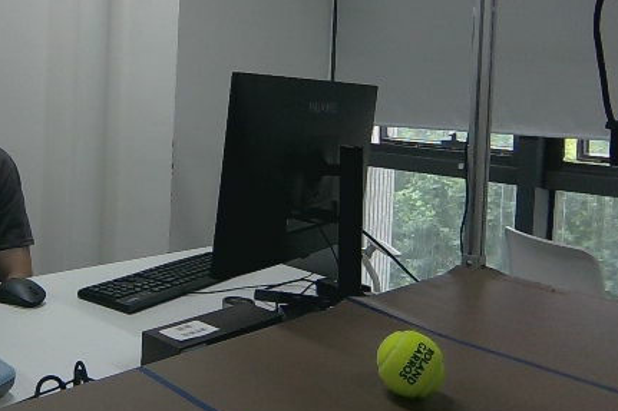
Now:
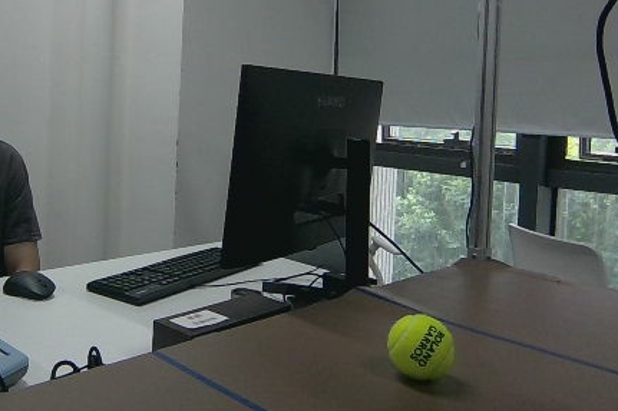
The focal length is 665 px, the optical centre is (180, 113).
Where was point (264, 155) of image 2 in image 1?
[255, 163]
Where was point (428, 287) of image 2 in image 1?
[420, 297]
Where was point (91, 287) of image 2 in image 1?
[82, 294]
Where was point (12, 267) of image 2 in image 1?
[3, 273]
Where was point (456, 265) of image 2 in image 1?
[450, 273]
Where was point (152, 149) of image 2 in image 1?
[148, 151]
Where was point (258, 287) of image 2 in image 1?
[250, 294]
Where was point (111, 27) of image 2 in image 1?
[106, 28]
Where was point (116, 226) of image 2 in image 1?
[112, 229]
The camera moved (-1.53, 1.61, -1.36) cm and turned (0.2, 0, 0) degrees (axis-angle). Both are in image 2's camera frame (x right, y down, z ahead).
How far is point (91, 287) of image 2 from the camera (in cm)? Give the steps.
Same point in image 1: (82, 294)
Lens distortion: small
Without the rotation = (82, 294) rotated by (-0.2, 0, 0) degrees = (82, 296)
Parallax in x = 82 - 91 = -9 px, too small to triangulate
Estimated depth ≈ 130.5 cm
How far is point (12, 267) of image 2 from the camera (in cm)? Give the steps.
Same point in image 1: (3, 273)
Lens distortion: small
Without the rotation = (3, 273) rotated by (-0.2, 0, 0) degrees = (3, 275)
Parallax in x = 3 - 12 = -9 px, too small to triangulate
Estimated depth ≈ 153.2 cm
